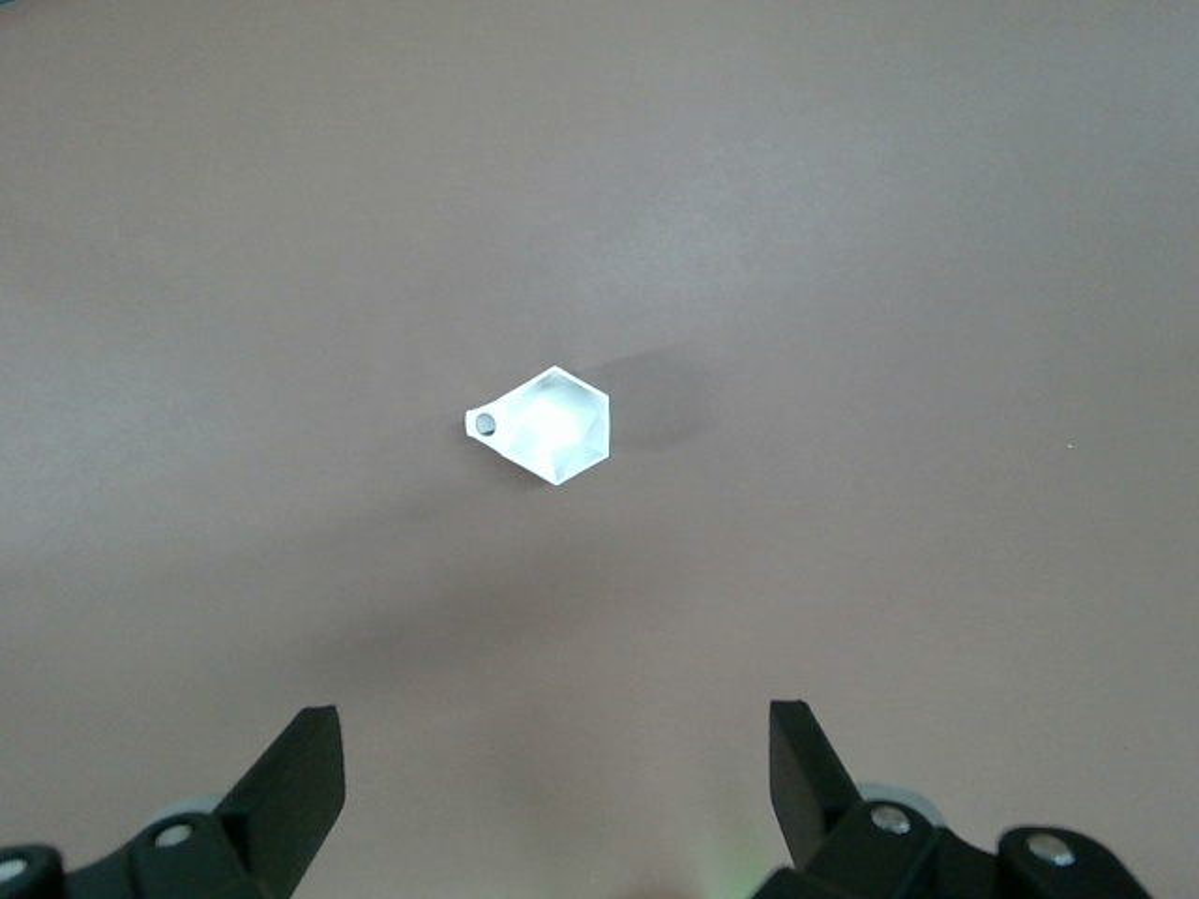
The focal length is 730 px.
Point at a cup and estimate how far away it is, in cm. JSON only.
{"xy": [555, 424], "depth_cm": 61.5}
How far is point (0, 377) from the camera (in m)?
0.622
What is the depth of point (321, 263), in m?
0.605
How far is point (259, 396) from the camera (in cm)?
62.3
